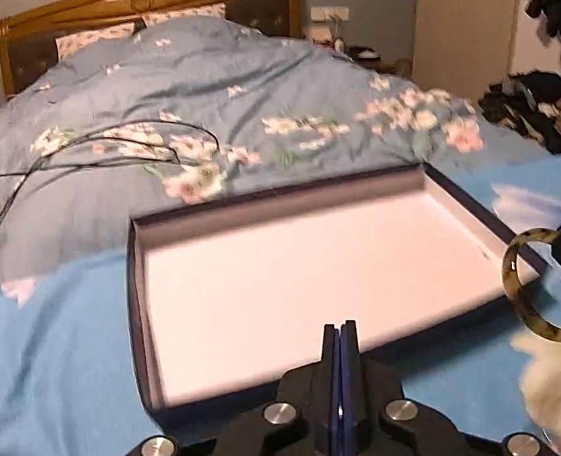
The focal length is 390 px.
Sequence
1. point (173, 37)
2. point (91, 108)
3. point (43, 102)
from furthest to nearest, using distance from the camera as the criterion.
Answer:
point (173, 37)
point (43, 102)
point (91, 108)

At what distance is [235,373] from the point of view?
23.6 cm

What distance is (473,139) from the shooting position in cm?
74.9

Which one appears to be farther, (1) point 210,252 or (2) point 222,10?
(2) point 222,10

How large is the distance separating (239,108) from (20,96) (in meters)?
1.224

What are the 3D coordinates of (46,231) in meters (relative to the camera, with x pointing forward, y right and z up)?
(0.469, -0.322, -0.003)

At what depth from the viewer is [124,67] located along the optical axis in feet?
4.429

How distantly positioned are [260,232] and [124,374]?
0.570 ft

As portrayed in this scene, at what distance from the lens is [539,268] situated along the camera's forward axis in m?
0.254

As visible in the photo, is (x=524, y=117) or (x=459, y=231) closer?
(x=459, y=231)

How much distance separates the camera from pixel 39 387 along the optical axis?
0.221 metres

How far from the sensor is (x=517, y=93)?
1.410 metres

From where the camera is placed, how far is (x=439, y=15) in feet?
6.874

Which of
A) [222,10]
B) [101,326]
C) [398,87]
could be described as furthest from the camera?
[222,10]

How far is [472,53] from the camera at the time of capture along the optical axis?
1931mm

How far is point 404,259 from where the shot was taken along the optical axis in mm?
314

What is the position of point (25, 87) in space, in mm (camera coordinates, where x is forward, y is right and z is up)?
(1789, -1487, 784)

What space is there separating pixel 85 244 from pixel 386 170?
381mm

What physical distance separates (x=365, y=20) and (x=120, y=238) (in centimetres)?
238.5

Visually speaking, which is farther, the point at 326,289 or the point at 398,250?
the point at 398,250

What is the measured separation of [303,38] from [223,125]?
1.584 meters

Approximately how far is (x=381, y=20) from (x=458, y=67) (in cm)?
61.9

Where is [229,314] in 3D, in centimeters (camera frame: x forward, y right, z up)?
(27.7, -3.7, -6.2)
